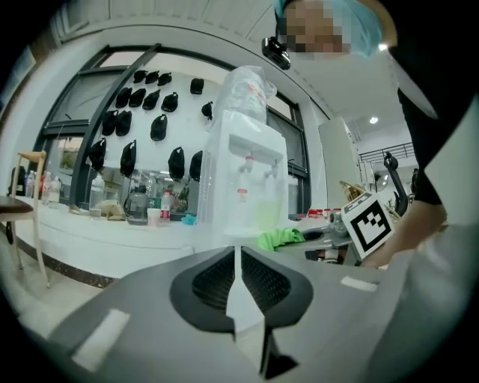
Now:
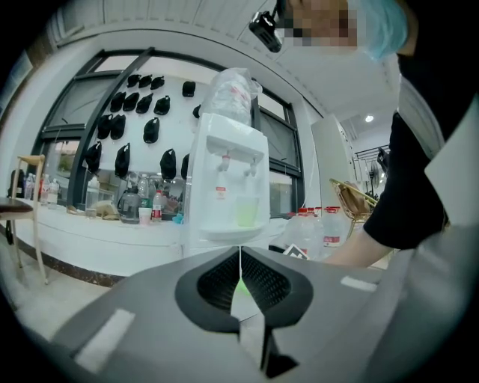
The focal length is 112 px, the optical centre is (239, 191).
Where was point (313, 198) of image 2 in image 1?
[320, 200]
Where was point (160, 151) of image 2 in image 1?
[168, 149]
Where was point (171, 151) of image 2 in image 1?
[179, 149]
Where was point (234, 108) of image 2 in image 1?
[252, 107]
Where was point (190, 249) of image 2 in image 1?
hidden
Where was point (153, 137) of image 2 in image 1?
[161, 134]
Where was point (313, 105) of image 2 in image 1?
[320, 105]
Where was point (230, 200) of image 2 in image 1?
[251, 203]
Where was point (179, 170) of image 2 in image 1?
[187, 169]
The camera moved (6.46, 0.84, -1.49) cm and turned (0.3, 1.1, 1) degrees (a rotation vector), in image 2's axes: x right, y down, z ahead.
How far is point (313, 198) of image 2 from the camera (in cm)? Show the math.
Same point in image 1: (320, 200)
Lens distortion: too large to triangulate
Estimated depth: about 143.7 cm
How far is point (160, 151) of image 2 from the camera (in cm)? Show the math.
Same point in image 1: (168, 149)
Lens distortion: too large to triangulate
Estimated depth: about 82.8 cm
